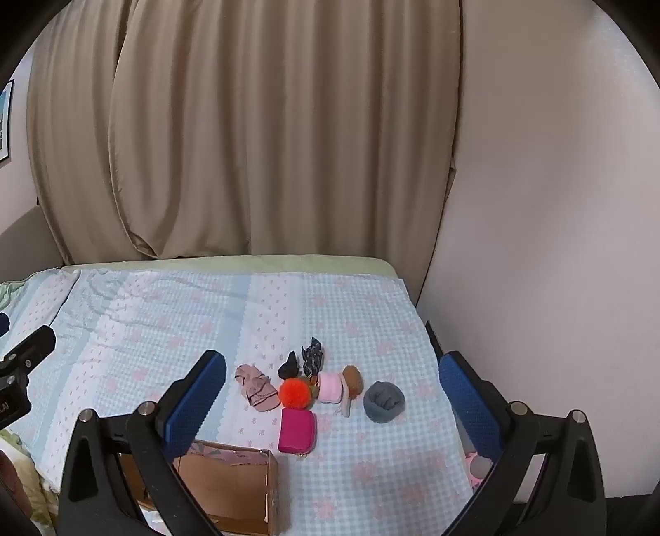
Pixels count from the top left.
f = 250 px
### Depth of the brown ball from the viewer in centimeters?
55.0

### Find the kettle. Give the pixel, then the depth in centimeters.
Not in view.

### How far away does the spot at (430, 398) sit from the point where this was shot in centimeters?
54.2

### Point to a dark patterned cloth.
(312, 356)

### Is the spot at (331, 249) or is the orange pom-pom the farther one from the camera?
spot at (331, 249)

